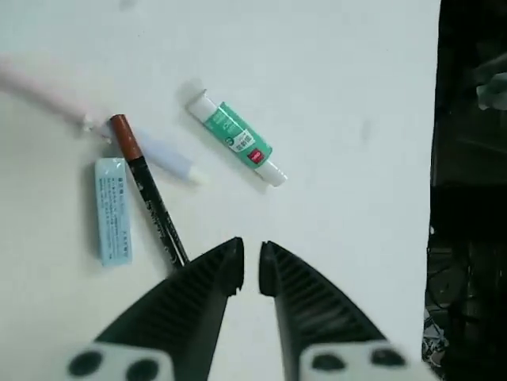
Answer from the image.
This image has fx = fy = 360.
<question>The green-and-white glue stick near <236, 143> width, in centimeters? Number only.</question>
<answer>2.2</answer>
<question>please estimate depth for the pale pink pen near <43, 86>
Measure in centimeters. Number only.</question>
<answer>20.3</answer>
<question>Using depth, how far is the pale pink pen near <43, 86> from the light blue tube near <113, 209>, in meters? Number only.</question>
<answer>0.079</answer>
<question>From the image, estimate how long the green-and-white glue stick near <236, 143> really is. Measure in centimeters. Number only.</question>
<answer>9.2</answer>
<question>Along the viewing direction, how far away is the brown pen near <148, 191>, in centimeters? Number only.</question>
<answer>22.2</answer>
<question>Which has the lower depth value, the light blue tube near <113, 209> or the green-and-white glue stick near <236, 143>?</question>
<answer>light blue tube</answer>
